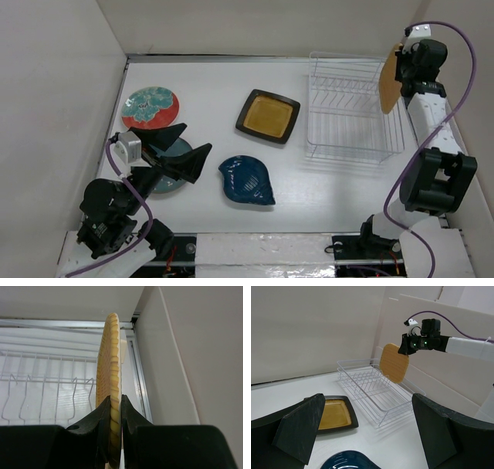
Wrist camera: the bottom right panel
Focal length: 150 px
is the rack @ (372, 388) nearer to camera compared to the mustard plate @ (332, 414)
no

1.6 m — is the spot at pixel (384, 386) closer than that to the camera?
yes

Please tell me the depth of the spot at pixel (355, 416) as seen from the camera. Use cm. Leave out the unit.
61.2

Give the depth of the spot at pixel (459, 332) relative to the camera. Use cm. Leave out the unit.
70.0

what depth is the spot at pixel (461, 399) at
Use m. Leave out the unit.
0.784

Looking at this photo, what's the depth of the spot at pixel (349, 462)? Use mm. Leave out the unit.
432

